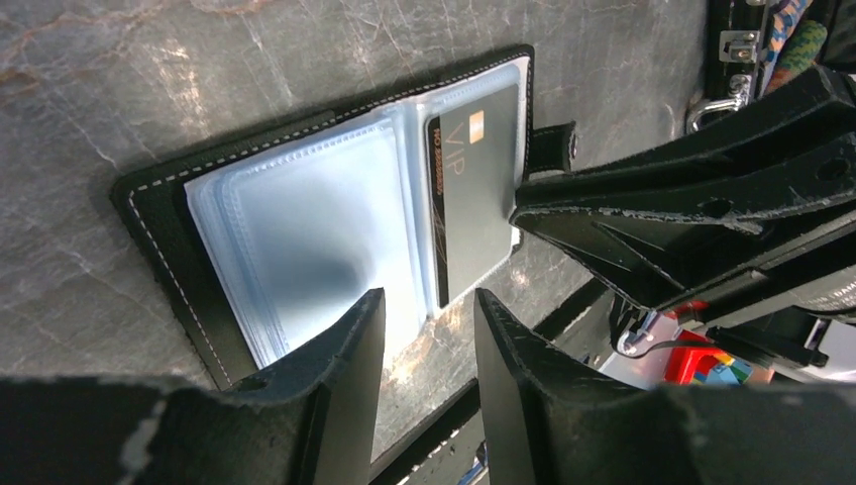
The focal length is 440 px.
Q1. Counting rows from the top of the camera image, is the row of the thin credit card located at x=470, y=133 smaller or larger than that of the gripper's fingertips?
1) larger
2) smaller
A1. 2

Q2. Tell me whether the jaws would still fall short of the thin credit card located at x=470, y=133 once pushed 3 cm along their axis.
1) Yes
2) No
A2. 1

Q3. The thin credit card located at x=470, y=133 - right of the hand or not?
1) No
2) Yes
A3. 2

